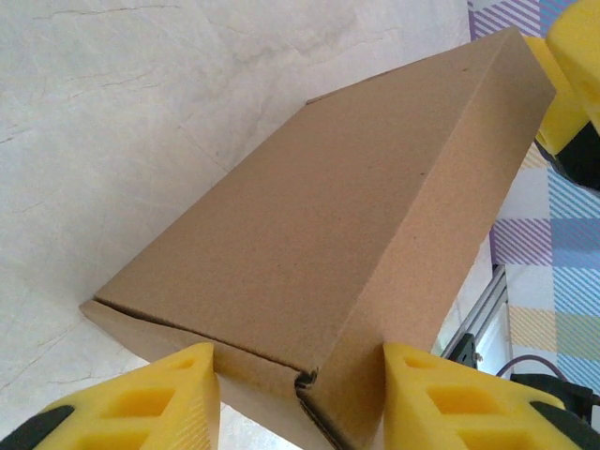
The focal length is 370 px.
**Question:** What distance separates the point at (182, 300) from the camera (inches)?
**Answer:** Roughly 4.8 inches from the viewpoint.

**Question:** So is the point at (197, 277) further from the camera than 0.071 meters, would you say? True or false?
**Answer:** True

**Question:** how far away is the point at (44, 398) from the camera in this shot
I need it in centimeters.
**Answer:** 15.6 centimeters or so.

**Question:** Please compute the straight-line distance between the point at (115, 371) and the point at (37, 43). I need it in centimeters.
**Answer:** Straight line: 15.1 centimeters.

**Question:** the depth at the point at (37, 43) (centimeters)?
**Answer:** Maybe 15.3 centimeters.

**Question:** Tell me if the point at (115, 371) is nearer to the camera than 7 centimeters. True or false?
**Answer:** False

